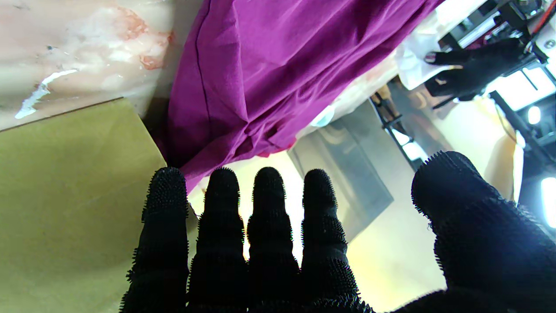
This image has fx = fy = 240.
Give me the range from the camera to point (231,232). The depth is 9.4 cm.
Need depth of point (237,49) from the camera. The depth is 12.8 cm.
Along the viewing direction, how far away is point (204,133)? Approximately 18.5 cm.
